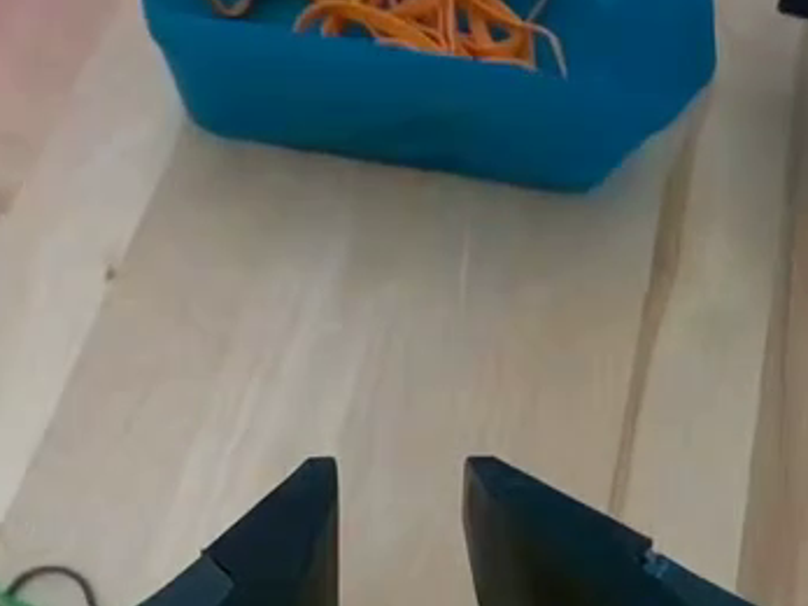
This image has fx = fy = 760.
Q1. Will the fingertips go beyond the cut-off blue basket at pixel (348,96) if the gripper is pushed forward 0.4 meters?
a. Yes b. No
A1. a. Yes

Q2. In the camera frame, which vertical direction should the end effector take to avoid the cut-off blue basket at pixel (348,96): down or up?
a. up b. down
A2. b. down

